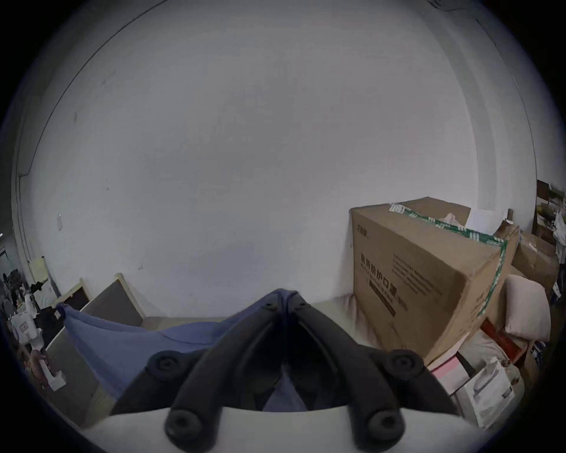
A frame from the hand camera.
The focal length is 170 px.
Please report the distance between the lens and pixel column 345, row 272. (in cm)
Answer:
Estimated at 85 cm.
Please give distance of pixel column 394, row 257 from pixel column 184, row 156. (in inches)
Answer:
Close to 37 in.
